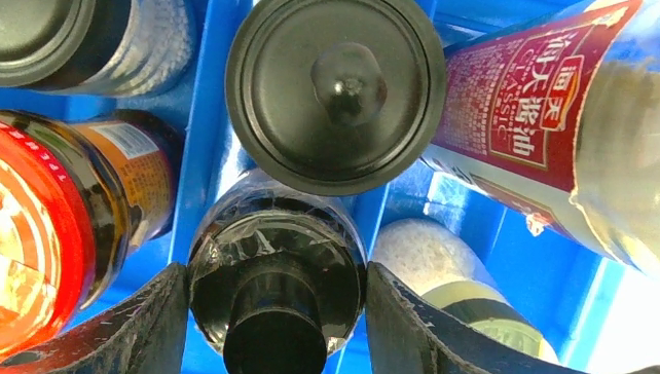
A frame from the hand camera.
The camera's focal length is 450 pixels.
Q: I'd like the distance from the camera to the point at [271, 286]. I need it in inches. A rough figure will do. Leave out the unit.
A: 4
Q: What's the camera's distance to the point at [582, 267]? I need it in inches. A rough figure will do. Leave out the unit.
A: 7
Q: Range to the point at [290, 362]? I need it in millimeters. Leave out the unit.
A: 105
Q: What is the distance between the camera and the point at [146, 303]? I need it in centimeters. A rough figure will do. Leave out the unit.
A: 10
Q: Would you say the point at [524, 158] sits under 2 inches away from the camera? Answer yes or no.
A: no
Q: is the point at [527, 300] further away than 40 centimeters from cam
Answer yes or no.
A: no
